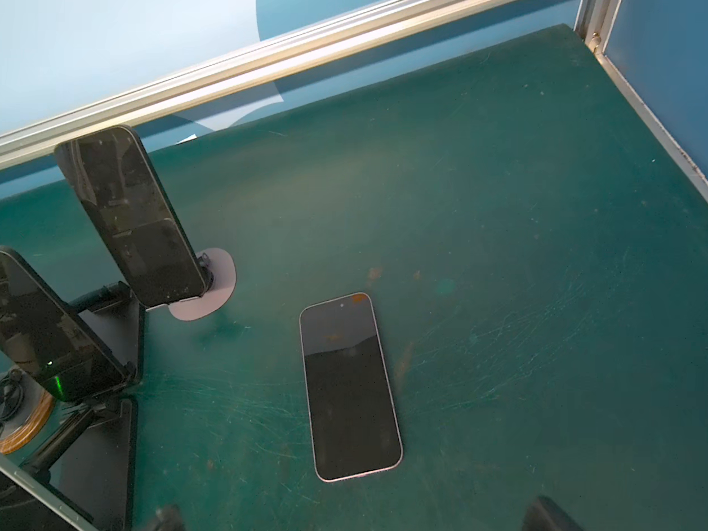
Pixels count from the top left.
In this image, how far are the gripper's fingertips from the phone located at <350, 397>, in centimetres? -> 22.7 centimetres
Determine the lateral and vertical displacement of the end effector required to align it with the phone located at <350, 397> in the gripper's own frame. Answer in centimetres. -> 0.6 centimetres right / 12.0 centimetres down
